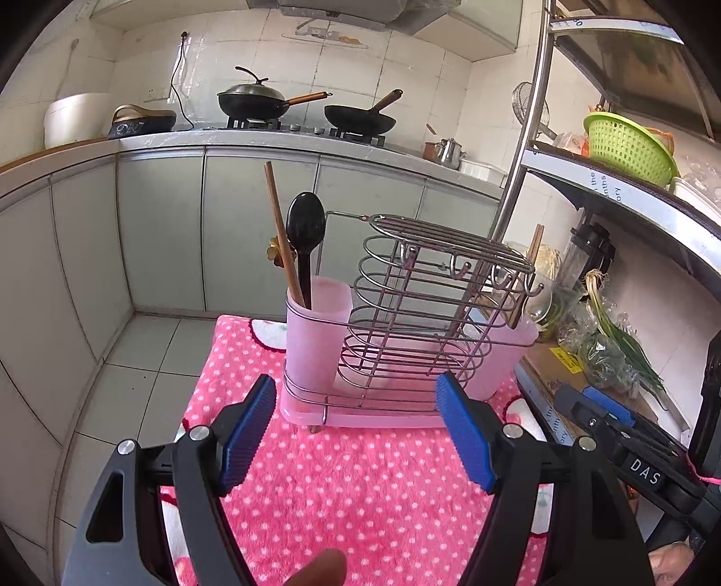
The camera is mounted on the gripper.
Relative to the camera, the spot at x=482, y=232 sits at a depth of 1112 millimeters.
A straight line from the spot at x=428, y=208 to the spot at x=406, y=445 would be 913 millimeters long.
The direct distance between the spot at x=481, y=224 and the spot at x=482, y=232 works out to 43 millimeters.
